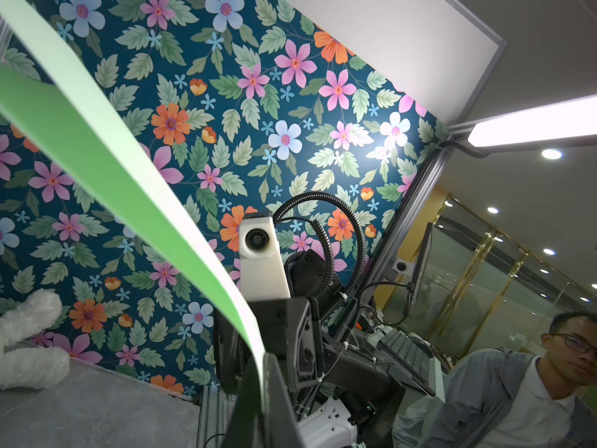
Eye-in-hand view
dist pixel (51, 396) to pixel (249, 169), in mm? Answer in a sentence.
Measured point to point, pixel (51, 396) and pixel (249, 169) are 618 mm apart.
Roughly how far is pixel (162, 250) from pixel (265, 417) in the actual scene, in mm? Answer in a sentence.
The segment joining pixel (162, 250) and pixel (265, 417) has a length of 49 mm.
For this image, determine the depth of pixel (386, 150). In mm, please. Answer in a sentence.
Along the camera's viewing axis, pixel (386, 150) is 708 mm out.
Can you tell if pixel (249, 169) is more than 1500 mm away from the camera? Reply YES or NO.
NO
